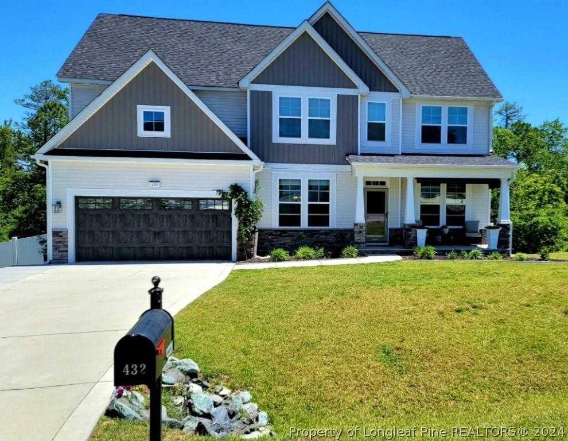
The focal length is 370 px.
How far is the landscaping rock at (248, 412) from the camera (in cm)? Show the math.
Edges: (253, 402), (254, 422)
Actual span ~ 20.0 cm
Span in pixels = sqrt((254 - 253)**2 + (422 - 402)**2) = 20 px
Distance from the camera = focal length * actual span / span in pixels = 370 * 20.0 / 20 = 370.0 cm
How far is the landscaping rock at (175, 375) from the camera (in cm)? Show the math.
Edges: (162, 376), (185, 376)
Actual span ~ 26.9 cm
Span in pixels = 185 - 162 = 23 px
Distance from the camera = focal length * actual span / span in pixels = 370 * 26.9 / 23 = 432.7 cm
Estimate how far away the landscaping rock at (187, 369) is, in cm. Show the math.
Edges: (176, 362), (198, 376)
Actual span ~ 31.2 cm
Span in pixels = sqrt((198 - 176)**2 + (376 - 362)**2) = 26 px
Distance from the camera = focal length * actual span / span in pixels = 370 * 31.2 / 26 = 444.0 cm
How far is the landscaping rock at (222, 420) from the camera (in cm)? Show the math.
Edges: (220, 405), (220, 432)
Actual span ~ 26.5 cm
Span in pixels = 432 - 405 = 27 px
Distance from the camera = focal length * actual span / span in pixels = 370 * 26.5 / 27 = 363.1 cm
